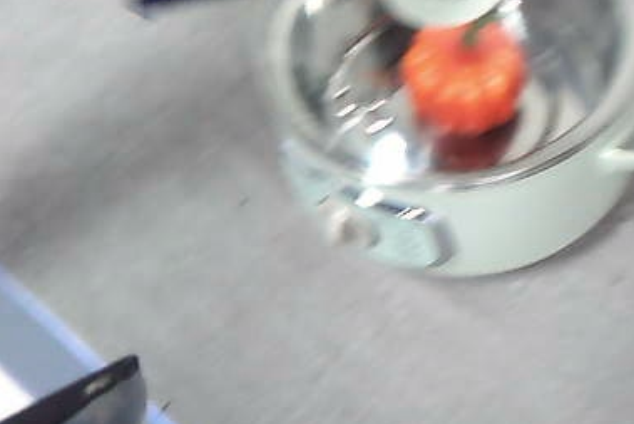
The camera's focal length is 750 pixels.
| the orange pumpkin at (460, 77) camera range | 46.8 cm. |
| L/R of the orange pumpkin at (460, 77) w.r.t. gripper | Right. |
